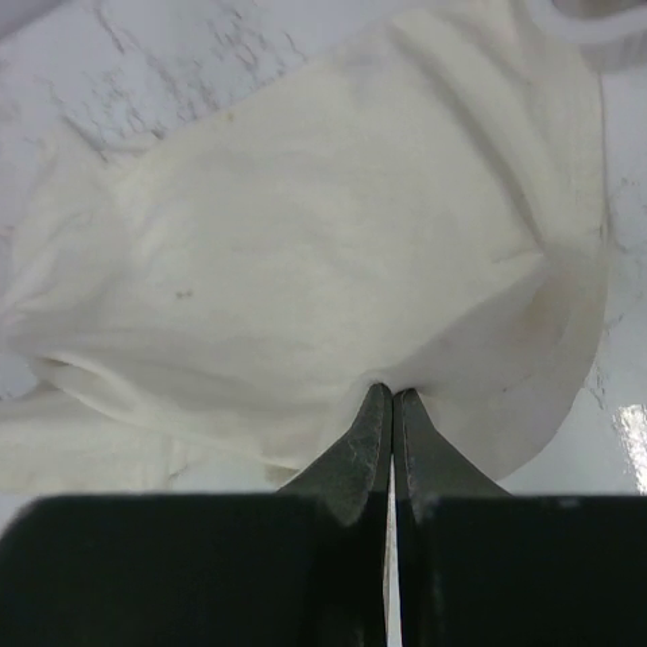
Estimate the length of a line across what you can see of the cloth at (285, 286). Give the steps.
Actual size ~ 34.0 cm
Endpoints: (279, 81), (292, 467)
Apparent size = sqrt((292 - 279)**2 + (467 - 81)**2) = 386 px
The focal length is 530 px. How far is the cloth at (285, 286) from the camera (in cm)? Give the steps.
Distance = focal length * actual size / apparent size = 530 * 34.0 / 386 = 46.7 cm
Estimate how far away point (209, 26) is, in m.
0.513
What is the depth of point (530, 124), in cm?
39.2
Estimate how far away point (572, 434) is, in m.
0.360
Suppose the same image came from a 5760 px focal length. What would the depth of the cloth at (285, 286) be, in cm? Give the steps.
Distance = focal length * actual size / apparent size = 5760 * 34.0 / 386 = 507.4 cm
